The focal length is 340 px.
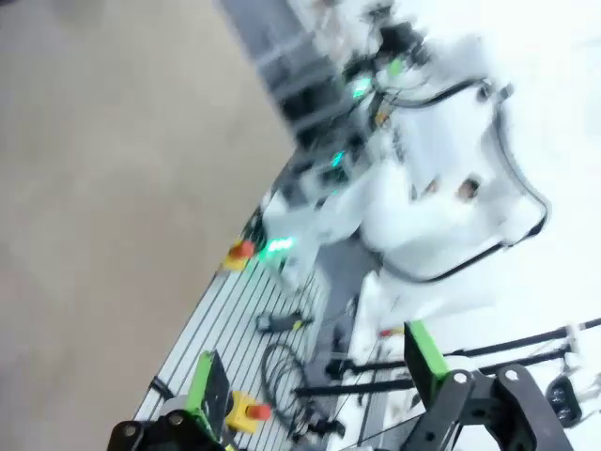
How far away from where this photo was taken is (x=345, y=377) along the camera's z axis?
3.463 ft

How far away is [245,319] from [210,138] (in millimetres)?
460

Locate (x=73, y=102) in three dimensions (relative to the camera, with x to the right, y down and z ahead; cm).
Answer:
(-35.6, -21.4, 40.0)

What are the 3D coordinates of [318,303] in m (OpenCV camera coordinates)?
(0.040, 0.216, 1.213)

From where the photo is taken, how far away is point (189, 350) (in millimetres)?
678

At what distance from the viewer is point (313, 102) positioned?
2614 millimetres

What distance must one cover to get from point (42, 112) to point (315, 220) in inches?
29.63

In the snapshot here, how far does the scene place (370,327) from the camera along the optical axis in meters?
1.269

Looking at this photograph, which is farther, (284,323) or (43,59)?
(284,323)

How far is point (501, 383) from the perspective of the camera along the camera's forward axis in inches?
3.26

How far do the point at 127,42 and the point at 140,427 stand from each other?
0.673m

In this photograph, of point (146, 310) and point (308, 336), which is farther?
point (308, 336)

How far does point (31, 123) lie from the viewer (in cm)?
33.4

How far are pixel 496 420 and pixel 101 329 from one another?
0.460 meters

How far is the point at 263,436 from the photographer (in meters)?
0.776

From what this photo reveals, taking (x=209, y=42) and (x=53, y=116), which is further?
(x=209, y=42)

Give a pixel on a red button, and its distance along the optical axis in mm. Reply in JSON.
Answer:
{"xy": [263, 412], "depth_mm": 692}

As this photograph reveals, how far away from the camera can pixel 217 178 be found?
0.679 metres
